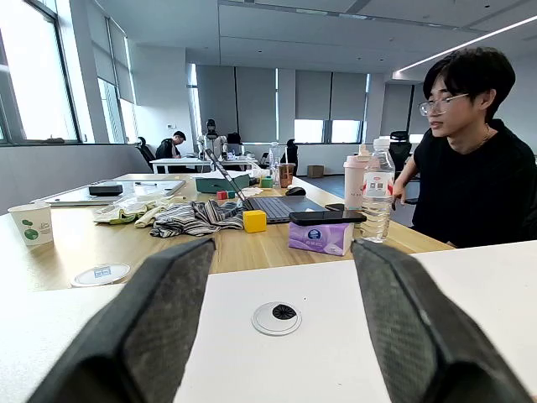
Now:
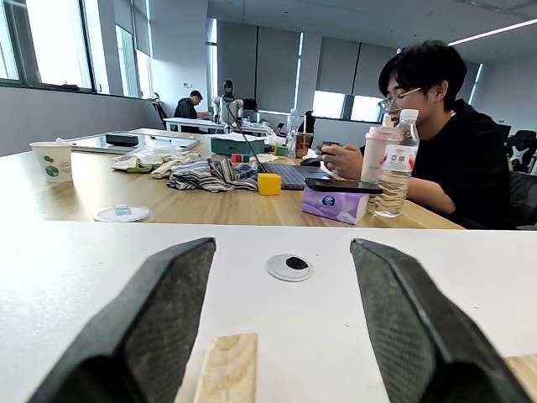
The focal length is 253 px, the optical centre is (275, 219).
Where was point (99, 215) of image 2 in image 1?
[76, 279]
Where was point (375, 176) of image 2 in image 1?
[358, 203]
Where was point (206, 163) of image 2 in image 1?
[190, 207]
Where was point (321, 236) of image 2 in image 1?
[309, 275]
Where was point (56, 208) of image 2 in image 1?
[35, 273]
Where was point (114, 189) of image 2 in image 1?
[97, 244]
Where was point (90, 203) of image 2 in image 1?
[70, 265]
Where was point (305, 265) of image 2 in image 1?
[293, 313]
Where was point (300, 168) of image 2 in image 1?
[286, 198]
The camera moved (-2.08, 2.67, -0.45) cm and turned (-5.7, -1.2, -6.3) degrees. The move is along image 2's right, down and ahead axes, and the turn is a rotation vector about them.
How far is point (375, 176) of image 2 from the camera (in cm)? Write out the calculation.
Same point in image 1: (358, 203)
Lens distortion: small
Without the rotation = (358, 203) rotated by (5.7, 1.2, 6.3) degrees = (367, 187)
Disparity in y = 187 − 176 = 11 px
Pixels from centre = 187 − 219 = -32 px
Depth = (focal length × move down − pixels from centre × move ahead) / disparity = (253 × 2.67 − (-32) × (-0.45)) / 11 = (675.51 − 14.4) / 11 = 661.11 / 11 = 60.1 cm
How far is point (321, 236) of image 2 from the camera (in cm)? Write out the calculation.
Same point in image 1: (309, 275)
Lens distortion: small
Without the rotation = (309, 275) rotated by (5.7, 1.2, 6.3) degrees = (309, 253)
Disparity in y = 253 − 236 = 17 px
Pixels from centre = 253 − 219 = 34 px
Depth = (focal length × move down − pixels from centre × move ahead) / disparity = (253 × 2.67 − 34 × (-0.45)) / 17 = (675.51 − (-15.3)) / 17 = 690.81 / 17 = 40.6 cm
